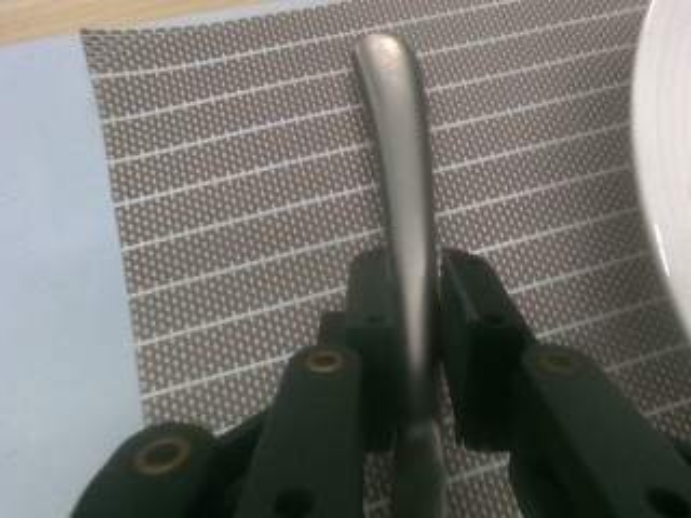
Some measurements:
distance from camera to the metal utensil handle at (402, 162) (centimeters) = 11.2
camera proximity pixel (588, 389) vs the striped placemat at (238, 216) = pixel (588, 389)
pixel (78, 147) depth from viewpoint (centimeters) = 12.8
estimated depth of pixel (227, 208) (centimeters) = 12.4
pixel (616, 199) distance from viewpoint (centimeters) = 12.6
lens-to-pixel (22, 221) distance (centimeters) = 12.3
